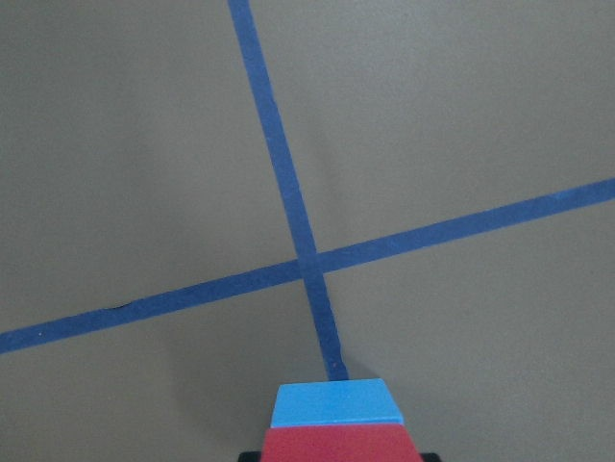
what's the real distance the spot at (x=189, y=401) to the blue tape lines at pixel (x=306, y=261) 8.9cm
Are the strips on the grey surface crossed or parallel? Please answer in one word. Crossed
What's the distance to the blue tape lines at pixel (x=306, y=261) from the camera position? 21.7cm
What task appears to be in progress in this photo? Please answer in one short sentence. The gripper appears to be handling a coloured, block-like object above a marked grey surface.
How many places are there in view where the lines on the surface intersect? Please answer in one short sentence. There is one visible intersection.
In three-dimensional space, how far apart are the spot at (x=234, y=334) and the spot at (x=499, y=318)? 12.7cm
